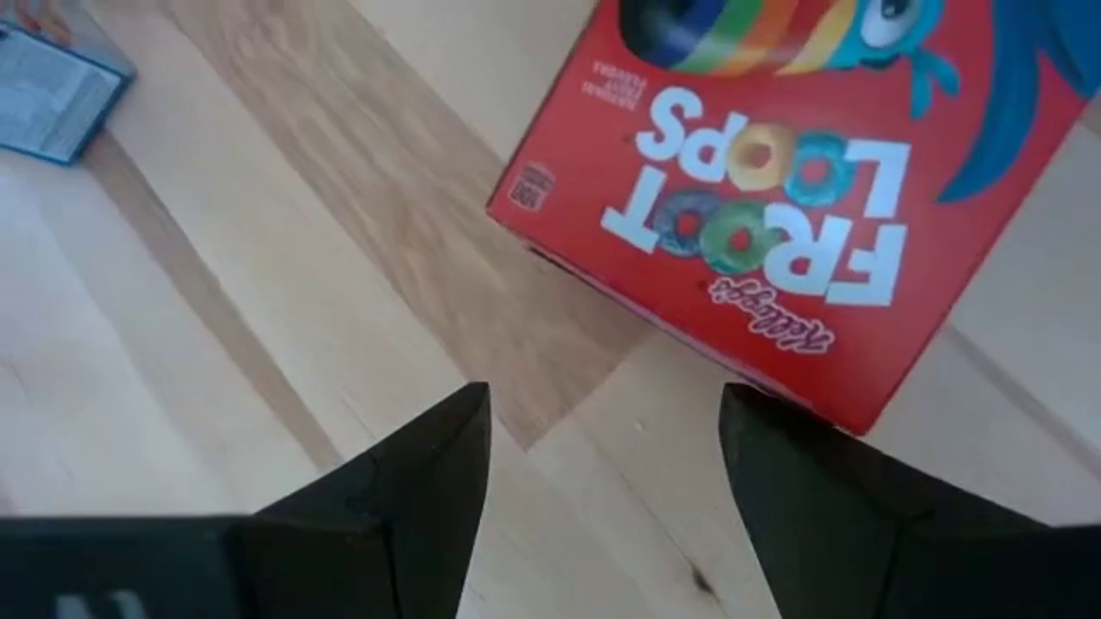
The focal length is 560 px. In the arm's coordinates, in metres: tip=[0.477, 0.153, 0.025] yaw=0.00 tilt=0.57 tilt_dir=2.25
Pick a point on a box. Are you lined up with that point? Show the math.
Box: pixel (66, 71)
Going straight down, the gripper lands at: (637, 399)
Offset right in the image ≈ -0.174 m
Offset up in the image ≈ 0.100 m
Image right, in the arm's axes = (cos(yaw), sin(yaw)) = (cos(0.00), sin(0.00)) = (1.000, 0.000)
Image up, in the arm's axes = (-sin(yaw), cos(yaw)) = (0.000, 1.000)
Move = offset right · image right + offset up · image up = -0.174 · (1.000, 0.000) + 0.100 · (0.000, 1.000) = (-0.174, 0.100) m
Goal = tip + move = (0.477, 0.153) + (-0.174, 0.100) = (0.303, 0.253) m
Length of the move = √((-0.174)² + 0.100²) = 0.201 m
Lined up (within 0.02 m)? 0.201 ≥ 0.02, so no
